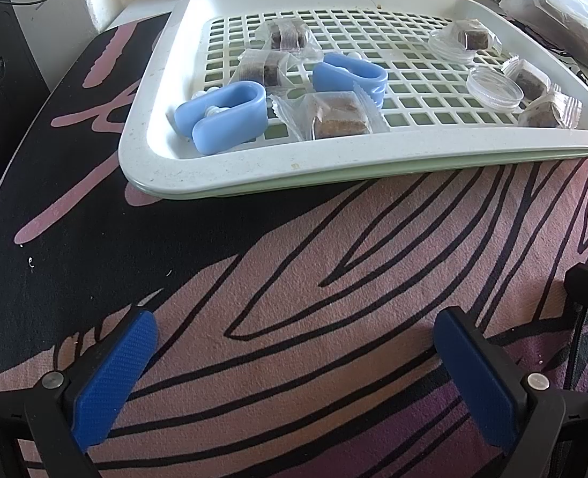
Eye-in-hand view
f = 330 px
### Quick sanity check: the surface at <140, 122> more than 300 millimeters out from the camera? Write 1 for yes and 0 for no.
0

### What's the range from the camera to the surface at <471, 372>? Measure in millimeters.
It's 78 millimeters away.

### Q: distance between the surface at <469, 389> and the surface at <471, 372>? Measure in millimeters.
Just about 5 millimeters.

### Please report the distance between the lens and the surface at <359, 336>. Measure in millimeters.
Its depth is about 110 millimeters.

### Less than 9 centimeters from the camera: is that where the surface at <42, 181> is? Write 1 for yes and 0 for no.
0

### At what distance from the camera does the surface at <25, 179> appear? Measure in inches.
Estimated at 5.9 inches.

